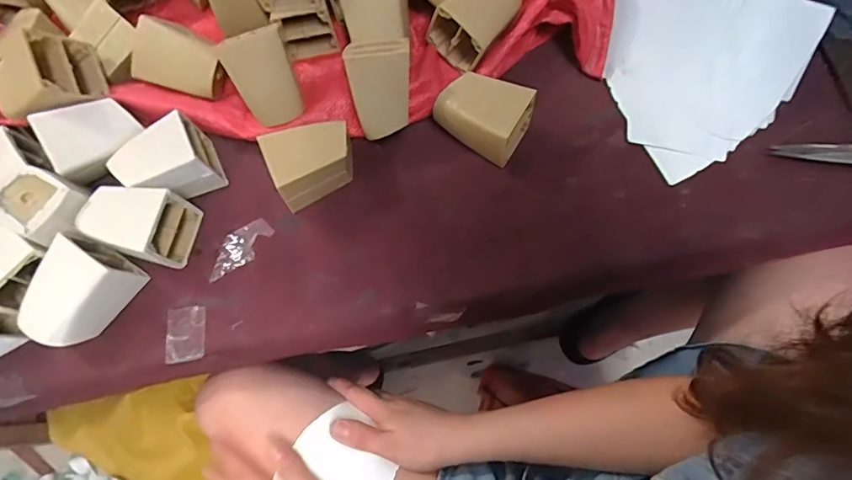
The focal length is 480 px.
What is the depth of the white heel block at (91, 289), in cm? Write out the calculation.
Opposite edges: (105, 246), (47, 346)
Physical size: about 9.5 cm
Size in pixels = sqrt((105 - 47)^2 + (346 - 246)^2) = 116 px
Distance = focal length * physical size / size in pixels = 480 * 9.5 / 116 = 39.3 cm
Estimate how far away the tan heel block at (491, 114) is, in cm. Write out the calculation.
Opposite edges: (447, 86), (525, 134)
Physical size: about 8.1 cm
Size in pixels = sqrt((525 - 447)^2 + (134 - 86)^2) = 92 px
Distance = focal length * physical size / size in pixels = 480 * 8.1 / 92 = 42.3 cm
